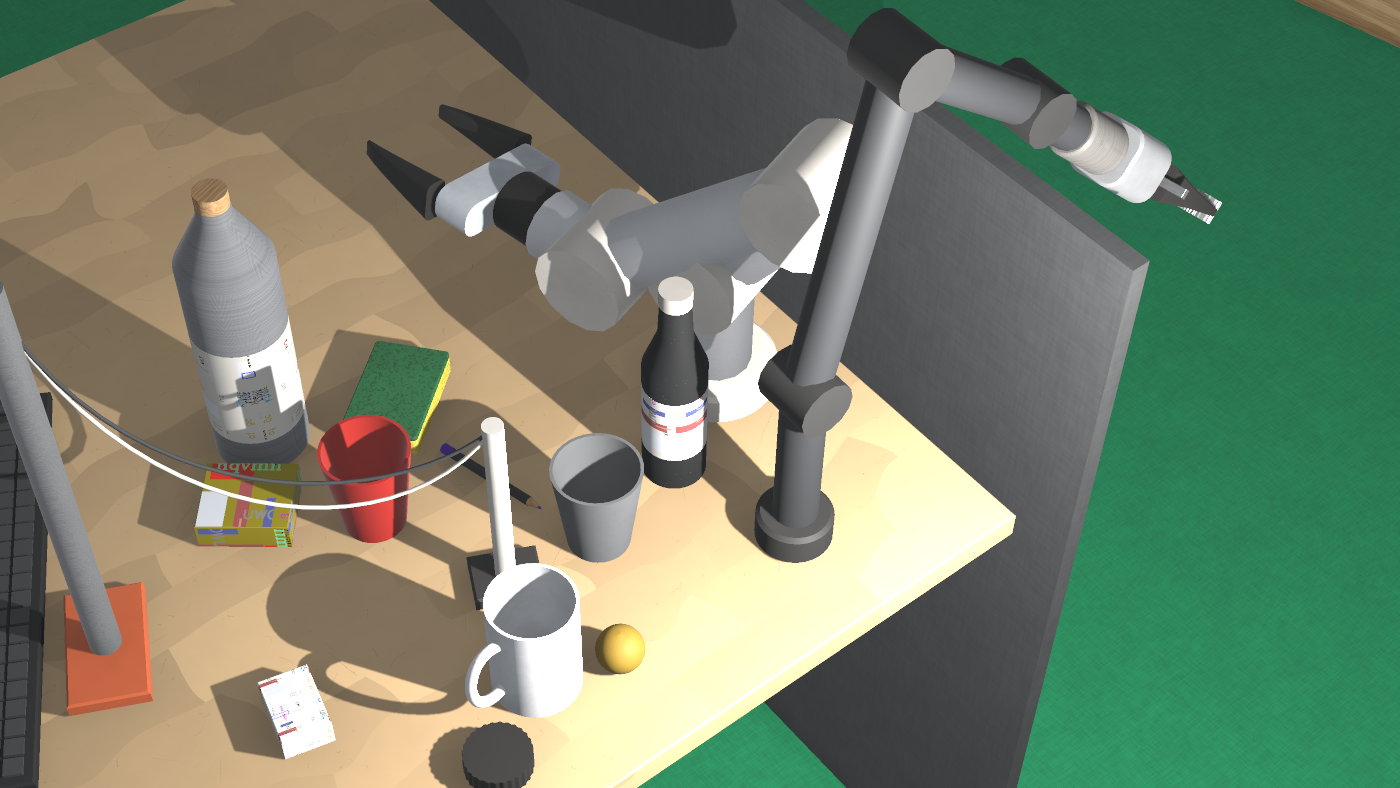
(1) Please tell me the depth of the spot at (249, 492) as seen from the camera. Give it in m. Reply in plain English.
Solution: Roughly 1.83 meters.
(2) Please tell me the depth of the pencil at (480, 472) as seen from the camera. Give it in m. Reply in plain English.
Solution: Roughly 1.88 meters.
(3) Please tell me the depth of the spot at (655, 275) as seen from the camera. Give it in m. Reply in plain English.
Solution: Roughly 1.82 meters.
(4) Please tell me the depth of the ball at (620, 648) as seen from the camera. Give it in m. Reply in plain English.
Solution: Roughly 1.71 meters.
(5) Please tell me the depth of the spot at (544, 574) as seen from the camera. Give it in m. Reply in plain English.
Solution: Roughly 1.69 meters.
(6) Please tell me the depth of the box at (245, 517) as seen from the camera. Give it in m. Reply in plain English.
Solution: Roughly 1.81 meters.
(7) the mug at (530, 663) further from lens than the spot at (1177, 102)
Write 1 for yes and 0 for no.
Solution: 0
